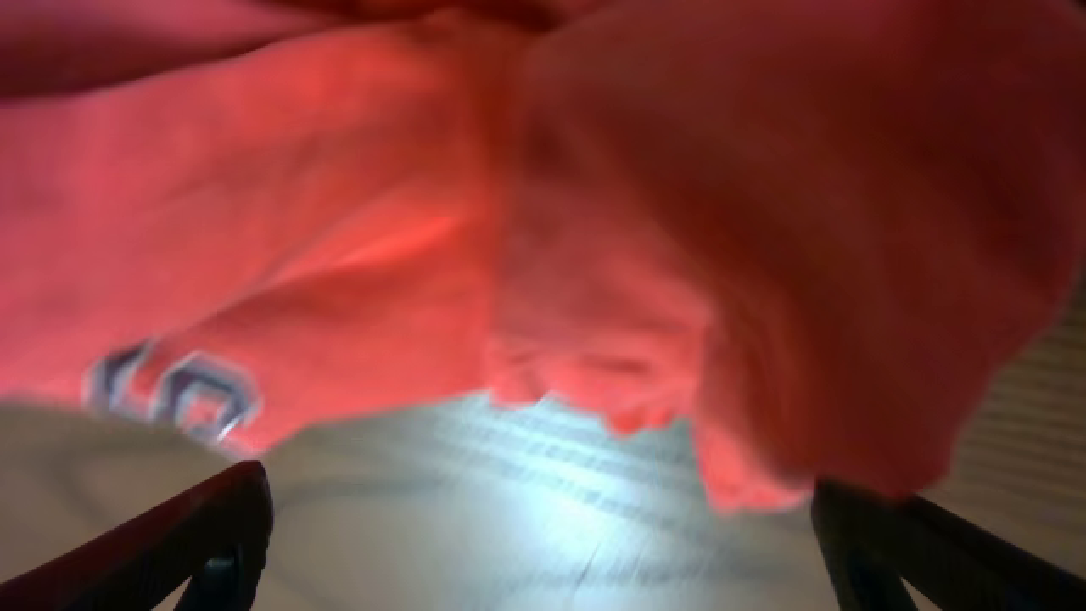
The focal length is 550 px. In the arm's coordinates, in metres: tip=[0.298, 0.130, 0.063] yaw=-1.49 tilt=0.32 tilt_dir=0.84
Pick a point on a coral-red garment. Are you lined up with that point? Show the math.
Coral-red garment: pixel (703, 211)
Where the gripper would land: (581, 400)
Offset right in the image ≈ 0.027 m
Offset up in the image ≈ 0.049 m
Image right, in the arm's axes = (cos(yaw), sin(yaw)) = (cos(-1.49), sin(-1.49)) = (0.081, -0.997)
Image up, in the arm's axes = (-sin(yaw), cos(yaw)) = (0.997, 0.081)
Move = offset right × image right + offset up × image up = 0.027 × (0.081, -0.997) + 0.049 × (0.997, 0.081) = (0.051, -0.023) m
Goal = tip + move = (0.298, 0.130) + (0.051, -0.023) = (0.349, 0.107) m
Length of the move = √(0.051² + (-0.023)²) = 0.056 m
Lined up (within 0.02 m)? 0.056 ≥ 0.02, so no
